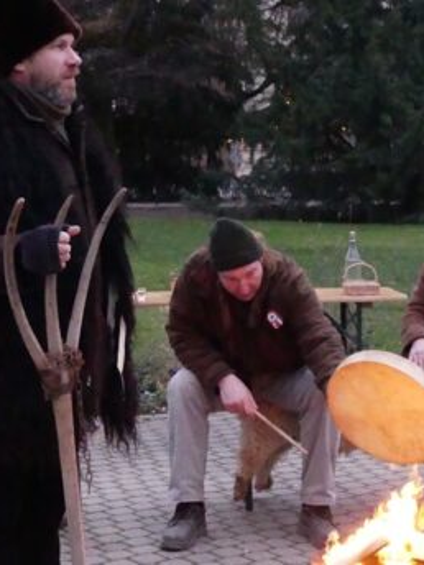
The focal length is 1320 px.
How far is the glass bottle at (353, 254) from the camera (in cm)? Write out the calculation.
Edges: (354, 230), (351, 279)
Physical span ≈ 32.4 cm
Span in pixels = √((354 − 351)² + (279 − 230)²) = 49 px
Depth = focal length × physical span ÷ span in pixels = 1320 × 32.4 ÷ 49 = 872.8 cm
